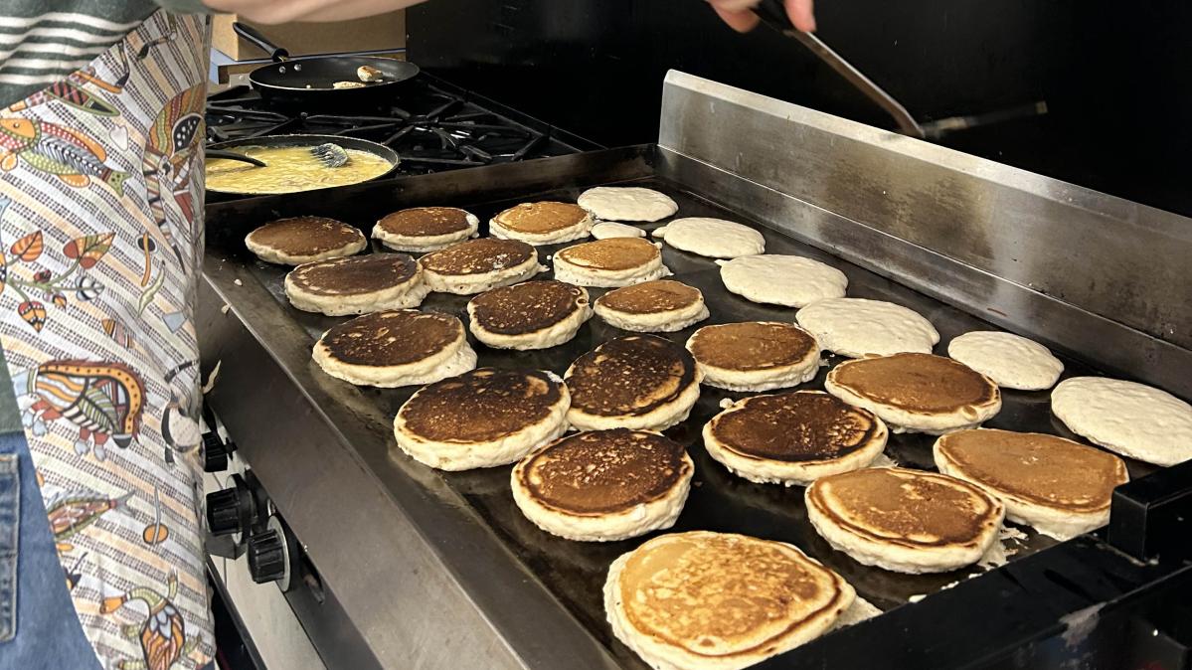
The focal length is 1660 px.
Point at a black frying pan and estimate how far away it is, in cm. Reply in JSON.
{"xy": [306, 142], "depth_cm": 200.7}
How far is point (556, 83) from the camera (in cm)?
216.8
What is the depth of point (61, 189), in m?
1.225
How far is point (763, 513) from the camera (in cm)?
133.3
